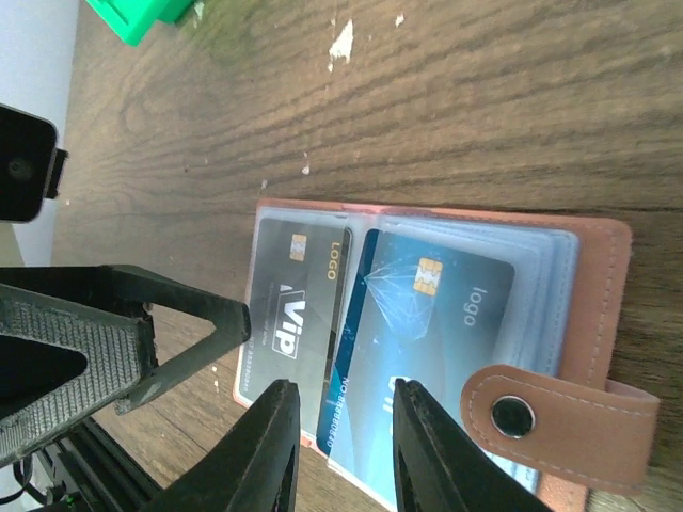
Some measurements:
(1) What about the dark card seen at (294,305), within 50 mm of the jaw tips? (yes/no)
Solution: no
(2) Please say distance from gripper finger tip until the blue card seen at (449,309). Give it in mm. Leave out the unit.
Solution: 49
(3) Identify whether the holder seen at (598,288) is left or right of the gripper in the image.
Solution: right
